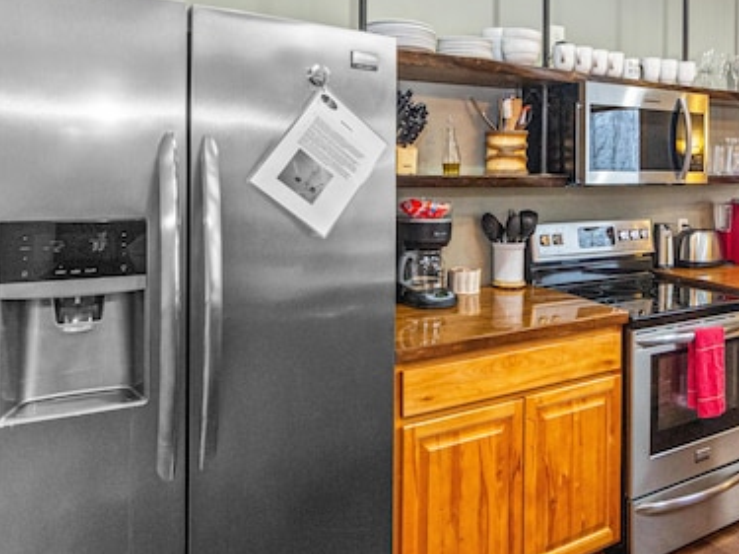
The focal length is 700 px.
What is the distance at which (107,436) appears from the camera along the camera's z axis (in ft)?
4.97

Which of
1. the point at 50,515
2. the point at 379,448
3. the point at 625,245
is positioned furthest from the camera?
the point at 625,245

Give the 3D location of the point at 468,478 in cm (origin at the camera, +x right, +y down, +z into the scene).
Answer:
(29, 58, 202)

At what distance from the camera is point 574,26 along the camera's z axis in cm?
302

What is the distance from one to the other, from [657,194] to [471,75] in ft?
4.35

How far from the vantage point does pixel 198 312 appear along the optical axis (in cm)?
155

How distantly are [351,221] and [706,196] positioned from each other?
252 cm

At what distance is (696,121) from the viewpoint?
3023 mm

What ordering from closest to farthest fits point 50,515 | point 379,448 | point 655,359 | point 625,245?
point 50,515
point 379,448
point 655,359
point 625,245

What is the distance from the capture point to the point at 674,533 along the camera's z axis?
2431mm

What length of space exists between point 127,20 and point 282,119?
0.37m

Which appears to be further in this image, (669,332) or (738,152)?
(738,152)

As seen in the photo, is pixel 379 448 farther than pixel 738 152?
No

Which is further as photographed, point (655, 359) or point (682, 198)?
point (682, 198)

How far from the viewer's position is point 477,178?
8.17ft

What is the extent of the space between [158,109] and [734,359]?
2.19 metres

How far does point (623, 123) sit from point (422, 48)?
38.2 inches

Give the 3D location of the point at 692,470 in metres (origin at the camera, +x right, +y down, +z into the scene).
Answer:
(1.17, 0.70, 2.45)

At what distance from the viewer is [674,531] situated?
2431mm

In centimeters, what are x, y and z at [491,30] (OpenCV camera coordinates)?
(46, -92, 257)

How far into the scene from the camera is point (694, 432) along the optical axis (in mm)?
2440

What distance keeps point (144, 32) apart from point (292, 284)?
62 cm

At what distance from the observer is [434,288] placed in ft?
8.09
